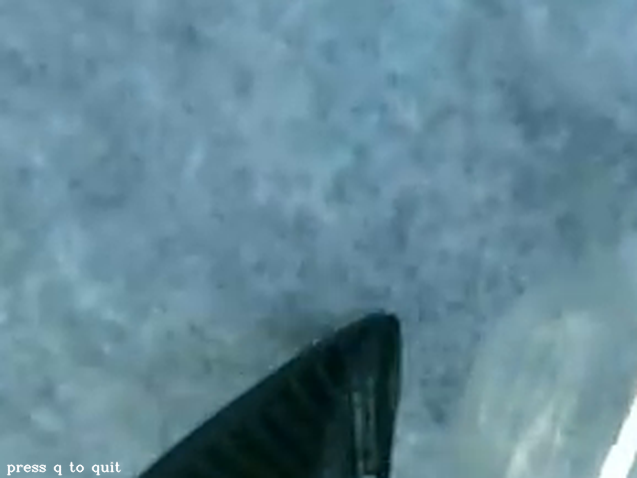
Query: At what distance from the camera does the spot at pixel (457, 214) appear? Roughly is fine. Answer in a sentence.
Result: The camera is separated from the spot at pixel (457, 214) by 11 cm.
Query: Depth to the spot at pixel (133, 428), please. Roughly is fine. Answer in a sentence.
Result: The camera is separated from the spot at pixel (133, 428) by 14 cm.
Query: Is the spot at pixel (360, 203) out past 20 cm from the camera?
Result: no
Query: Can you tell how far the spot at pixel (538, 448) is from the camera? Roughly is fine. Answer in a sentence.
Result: In this image, the depth of the spot at pixel (538, 448) is roughly 12 cm.
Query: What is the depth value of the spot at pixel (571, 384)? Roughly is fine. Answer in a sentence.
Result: The camera sees the spot at pixel (571, 384) at a depth of 11 cm.
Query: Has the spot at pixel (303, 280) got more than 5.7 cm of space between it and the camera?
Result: yes
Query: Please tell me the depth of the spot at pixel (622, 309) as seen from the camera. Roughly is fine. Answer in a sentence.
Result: The spot at pixel (622, 309) is at a depth of 11 cm.
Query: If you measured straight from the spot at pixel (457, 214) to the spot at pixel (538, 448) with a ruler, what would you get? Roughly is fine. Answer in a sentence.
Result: Between the spot at pixel (457, 214) and the spot at pixel (538, 448), the distance is 3 cm.
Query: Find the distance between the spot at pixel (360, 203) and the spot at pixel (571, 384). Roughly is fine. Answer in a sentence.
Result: The real-world distance between the spot at pixel (360, 203) and the spot at pixel (571, 384) is approximately 3 cm.
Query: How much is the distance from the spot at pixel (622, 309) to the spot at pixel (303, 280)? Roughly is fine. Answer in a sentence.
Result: A string stretched from the spot at pixel (622, 309) to the spot at pixel (303, 280) would measure 4 cm.
